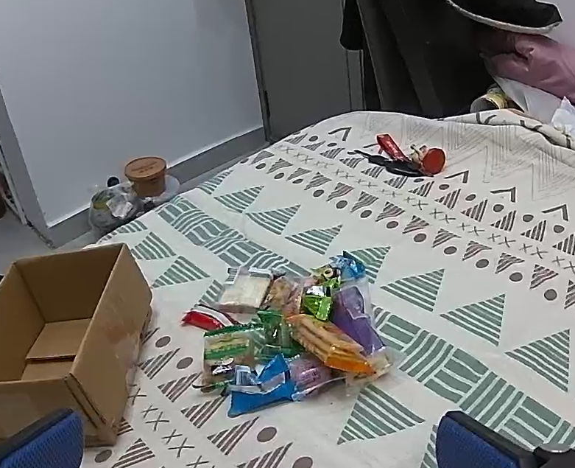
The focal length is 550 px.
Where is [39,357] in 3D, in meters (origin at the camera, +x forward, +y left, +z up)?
(0.563, 0.278, -0.136)

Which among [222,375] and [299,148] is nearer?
[222,375]

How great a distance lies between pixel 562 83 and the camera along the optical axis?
0.914 meters

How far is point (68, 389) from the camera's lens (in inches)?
15.89

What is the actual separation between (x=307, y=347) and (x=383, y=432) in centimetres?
10.5

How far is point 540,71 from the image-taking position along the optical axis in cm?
91.4

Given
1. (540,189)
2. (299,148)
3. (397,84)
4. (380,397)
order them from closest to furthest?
1. (380,397)
2. (540,189)
3. (299,148)
4. (397,84)

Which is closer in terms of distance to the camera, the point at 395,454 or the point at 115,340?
the point at 395,454

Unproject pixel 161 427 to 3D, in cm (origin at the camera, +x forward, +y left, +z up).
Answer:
(46.8, 11.3, -17.4)

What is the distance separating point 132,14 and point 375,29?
0.918 metres

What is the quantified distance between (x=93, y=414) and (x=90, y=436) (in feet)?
0.112

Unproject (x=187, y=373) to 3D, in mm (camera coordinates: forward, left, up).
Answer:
(523, 98, -136)

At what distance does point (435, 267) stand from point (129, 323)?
1.115 feet

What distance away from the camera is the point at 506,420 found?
1.377 feet

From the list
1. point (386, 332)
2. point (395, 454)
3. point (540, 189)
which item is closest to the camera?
point (395, 454)

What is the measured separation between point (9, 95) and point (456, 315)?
1.366 m

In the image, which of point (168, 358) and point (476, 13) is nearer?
point (168, 358)

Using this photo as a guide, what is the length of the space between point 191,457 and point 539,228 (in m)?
0.492

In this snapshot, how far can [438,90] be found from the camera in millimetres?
932

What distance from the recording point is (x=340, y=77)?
1711 millimetres

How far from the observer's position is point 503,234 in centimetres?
64.8

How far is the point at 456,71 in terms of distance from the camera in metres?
1.003

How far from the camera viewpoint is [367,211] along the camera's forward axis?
73.3 cm
